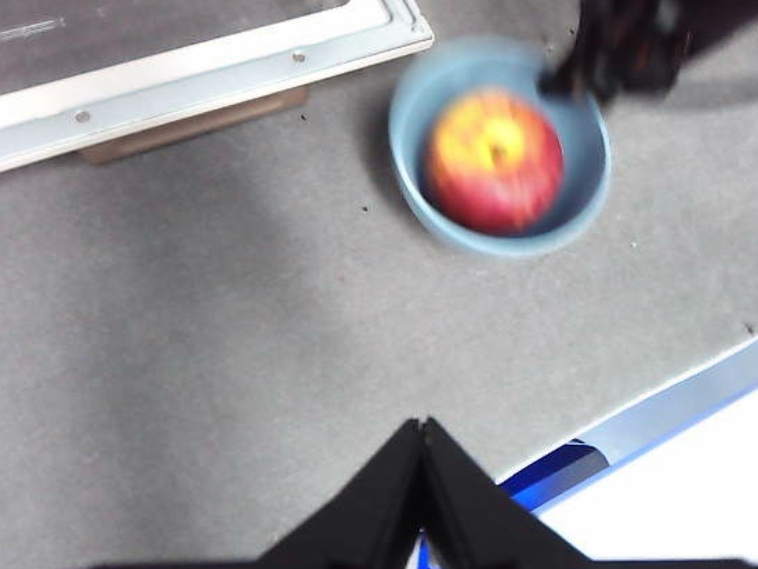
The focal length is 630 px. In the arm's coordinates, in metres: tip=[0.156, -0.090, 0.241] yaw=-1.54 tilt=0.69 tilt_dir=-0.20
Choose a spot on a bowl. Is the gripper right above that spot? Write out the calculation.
Bowl: at (417, 188)
Where the gripper would land: (343, 497)
Offset right in the picture ≈ 0.039 m
Offset up in the picture ≈ 0.179 m
Picture right, in the arm's axes = (cos(yaw), sin(yaw)) = (cos(-1.54), sin(-1.54)) = (0.031, -1.000)
Picture up, in the arm's axes = (-sin(yaw), cos(yaw)) = (1.000, 0.031)
Move = offset right × picture right + offset up × picture up = 0.039 × (0.031, -1.000) + 0.179 × (1.000, 0.031) = (0.180, -0.033) m
Goal = tip + move = (0.156, -0.090) + (0.180, -0.033) = (0.336, -0.123) m
Distance to move = √(0.180² + (-0.033)²) = 0.183 m
Lined up (within 0.02 m)? 0.183 ≥ 0.02, so no
